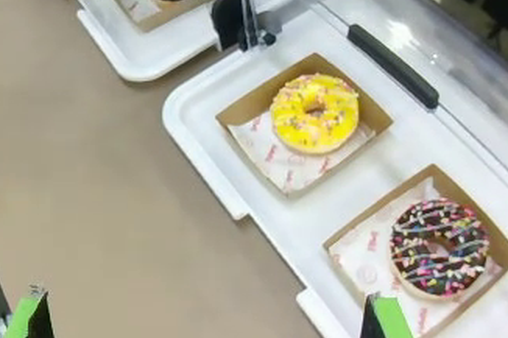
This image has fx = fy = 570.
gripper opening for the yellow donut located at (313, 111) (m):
0.09
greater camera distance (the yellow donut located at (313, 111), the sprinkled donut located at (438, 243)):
yellow donut
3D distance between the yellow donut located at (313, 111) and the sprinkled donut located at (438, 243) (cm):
19
